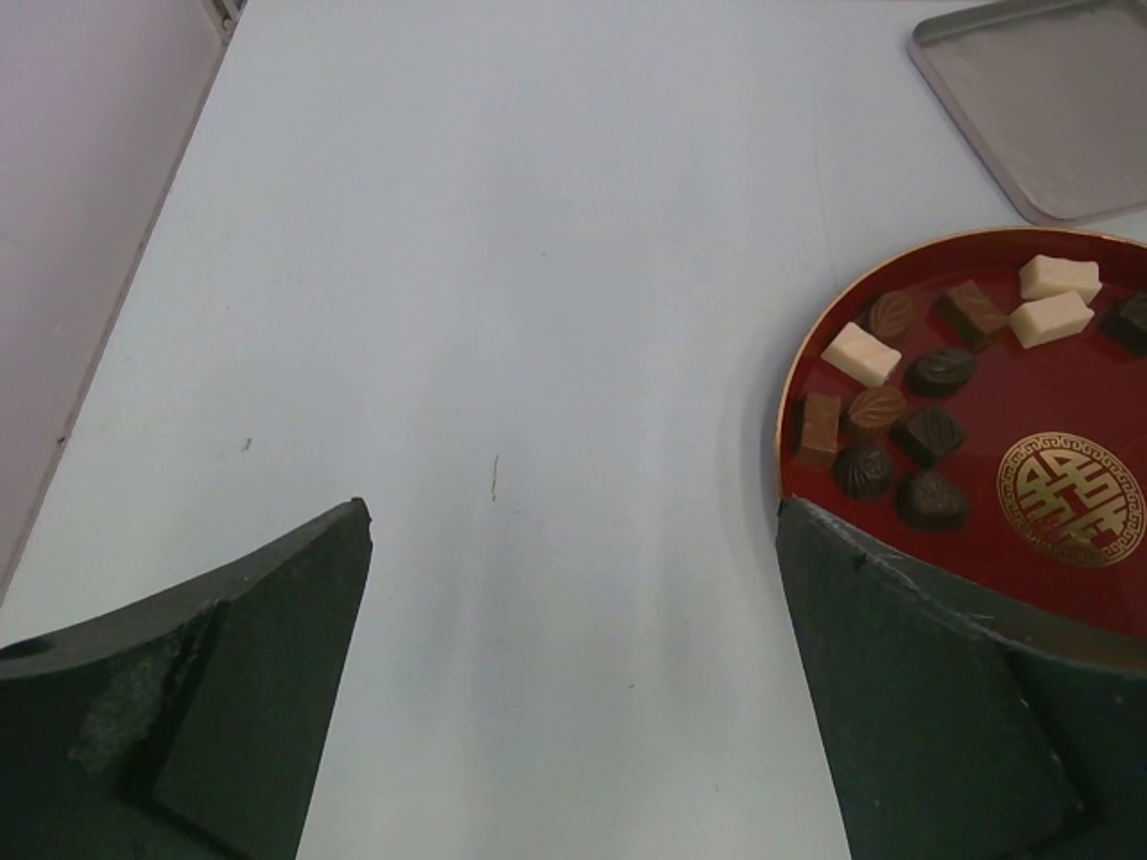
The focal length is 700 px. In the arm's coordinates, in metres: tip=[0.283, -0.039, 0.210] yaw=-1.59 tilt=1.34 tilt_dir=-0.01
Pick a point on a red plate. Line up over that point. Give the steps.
Red plate: pixel (1052, 412)
Going straight down, the gripper lands at: (596, 661)
Gap right in the image: about 0.243 m
Gap up in the image: about 0.120 m
Image right, in the arm's axes = (cos(yaw), sin(yaw)) = (cos(-1.59), sin(-1.59)) = (-0.019, -1.000)
Image up, in the arm's axes = (-sin(yaw), cos(yaw)) = (1.000, -0.019)
Move = gap right * image right + gap up * image up = 0.243 * (-0.019, -1.000) + 0.120 * (1.000, -0.019) = (0.115, -0.245) m
New position = tip + move = (0.283, -0.039) + (0.115, -0.245) = (0.398, -0.284) m
Length of the move = sqrt(0.115^2 + (-0.245)^2) = 0.271 m
Lined up before the move (within 0.02 m)? 0.271 >= 0.02, so no
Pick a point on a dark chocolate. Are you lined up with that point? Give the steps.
Dark chocolate: pixel (938, 375)
Going straight down, the gripper lands at: (596, 661)
Gap right in the image: about 0.181 m
Gap up in the image: about 0.138 m
Image right, in the arm's axes = (cos(yaw), sin(yaw)) = (cos(-1.59), sin(-1.59)) = (-0.019, -1.000)
Image up, in the arm's axes = (-sin(yaw), cos(yaw)) = (1.000, -0.019)
Move = gap right * image right + gap up * image up = 0.181 * (-0.019, -1.000) + 0.138 * (1.000, -0.019) = (0.135, -0.184) m
New position = tip + move = (0.283, -0.039) + (0.135, -0.184) = (0.418, -0.223) m
Length of the move = sqrt(0.135^2 + (-0.184)^2) = 0.228 m
Lined up (within 0.02 m)? 0.228 >= 0.02, so no
